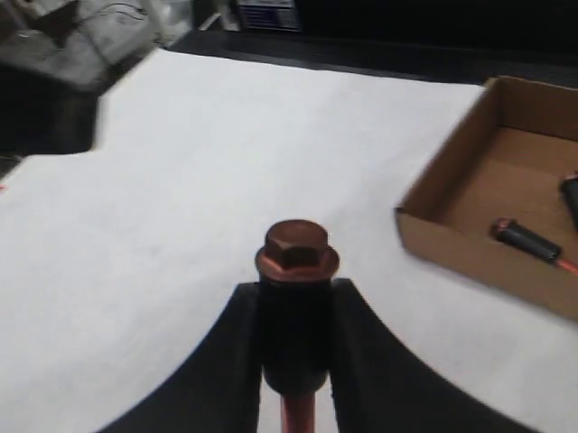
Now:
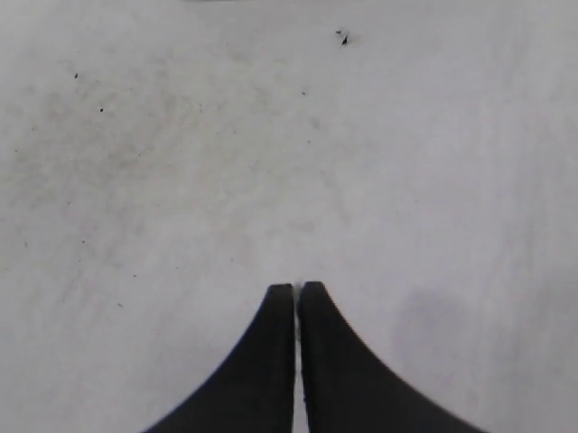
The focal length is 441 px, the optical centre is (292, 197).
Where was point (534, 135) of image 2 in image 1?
out of view
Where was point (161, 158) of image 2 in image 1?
out of view
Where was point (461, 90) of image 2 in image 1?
out of view
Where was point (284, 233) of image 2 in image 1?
out of view
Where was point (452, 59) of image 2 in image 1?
out of view
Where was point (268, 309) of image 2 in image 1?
on the gripper
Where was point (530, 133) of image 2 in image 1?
out of view
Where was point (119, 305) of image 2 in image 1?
out of view
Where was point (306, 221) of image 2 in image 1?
out of view
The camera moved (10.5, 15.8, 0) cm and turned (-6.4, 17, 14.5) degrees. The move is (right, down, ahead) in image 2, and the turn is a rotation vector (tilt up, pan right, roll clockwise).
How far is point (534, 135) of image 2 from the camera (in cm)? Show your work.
Same point in image 1: out of view, so can't triangulate
Estimated depth ≈ 21.4 cm
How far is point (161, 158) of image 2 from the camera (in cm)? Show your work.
Same point in image 1: out of view, so can't triangulate
Estimated depth ≈ 26.6 cm
